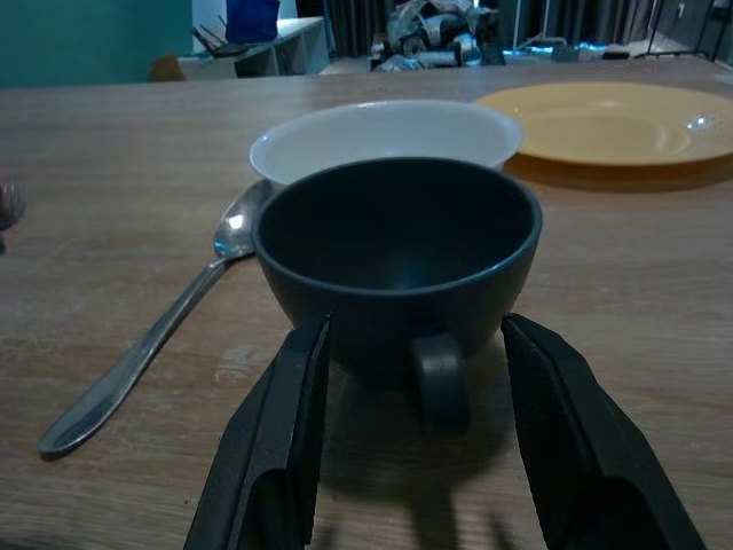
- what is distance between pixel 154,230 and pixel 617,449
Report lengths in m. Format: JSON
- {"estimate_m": 0.303}
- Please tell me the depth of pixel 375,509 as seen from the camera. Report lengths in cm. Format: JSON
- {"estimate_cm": 14.1}
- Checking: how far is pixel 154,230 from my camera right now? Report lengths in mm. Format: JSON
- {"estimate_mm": 308}
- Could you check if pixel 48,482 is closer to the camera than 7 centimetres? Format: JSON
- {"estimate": false}
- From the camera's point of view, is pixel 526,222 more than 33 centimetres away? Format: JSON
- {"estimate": false}
